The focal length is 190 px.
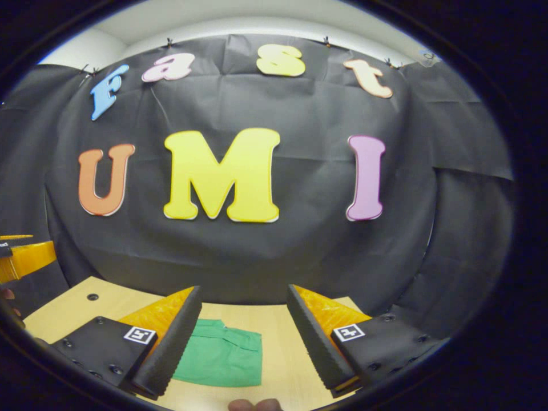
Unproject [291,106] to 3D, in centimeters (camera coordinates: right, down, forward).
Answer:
(7.8, -38.2, 54.2)

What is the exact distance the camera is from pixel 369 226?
0.563m

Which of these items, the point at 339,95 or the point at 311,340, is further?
the point at 339,95

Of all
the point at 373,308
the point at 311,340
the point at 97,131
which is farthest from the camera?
the point at 373,308

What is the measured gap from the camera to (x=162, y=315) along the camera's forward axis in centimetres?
7.5

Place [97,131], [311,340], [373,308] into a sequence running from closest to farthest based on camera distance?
[311,340]
[97,131]
[373,308]

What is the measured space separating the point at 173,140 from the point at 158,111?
177 millimetres

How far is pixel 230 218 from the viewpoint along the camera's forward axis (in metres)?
0.509

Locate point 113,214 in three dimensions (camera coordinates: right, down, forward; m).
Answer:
(-0.536, 0.033, 0.444)

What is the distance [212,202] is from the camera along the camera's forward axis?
0.498 metres

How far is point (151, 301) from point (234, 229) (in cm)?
43.6

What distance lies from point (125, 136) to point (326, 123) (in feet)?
2.308

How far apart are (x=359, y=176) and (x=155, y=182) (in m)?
0.644

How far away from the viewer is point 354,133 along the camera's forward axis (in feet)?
1.800

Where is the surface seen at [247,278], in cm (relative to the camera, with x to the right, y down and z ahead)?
(-7.7, 26.7, 54.0)

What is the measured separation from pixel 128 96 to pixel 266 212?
749mm

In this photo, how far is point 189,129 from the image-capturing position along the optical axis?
49.1 centimetres

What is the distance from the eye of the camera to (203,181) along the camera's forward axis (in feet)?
1.614

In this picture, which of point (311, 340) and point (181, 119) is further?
point (181, 119)

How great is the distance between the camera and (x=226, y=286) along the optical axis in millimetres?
536

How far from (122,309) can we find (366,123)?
1.139 m

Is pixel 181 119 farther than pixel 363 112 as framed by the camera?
No

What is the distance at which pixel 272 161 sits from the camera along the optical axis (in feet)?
1.693
